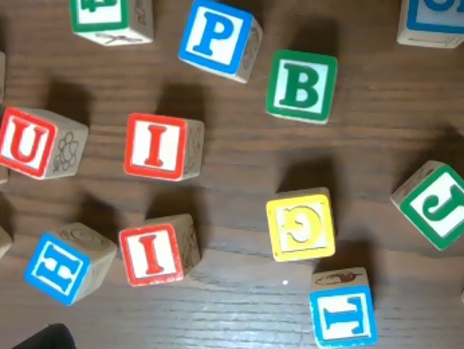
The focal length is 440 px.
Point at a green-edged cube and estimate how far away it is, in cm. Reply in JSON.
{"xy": [302, 86], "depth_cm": 20.2}
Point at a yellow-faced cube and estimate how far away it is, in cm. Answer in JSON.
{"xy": [298, 210], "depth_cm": 20.8}
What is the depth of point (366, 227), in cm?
23.6
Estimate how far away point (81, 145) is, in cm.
24.6
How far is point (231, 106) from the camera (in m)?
0.24
